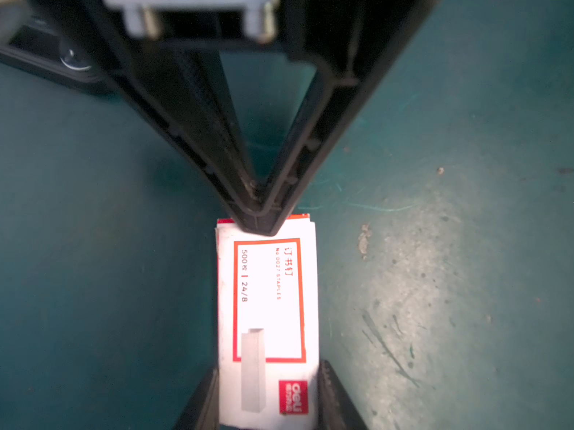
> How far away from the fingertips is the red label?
13 millimetres.
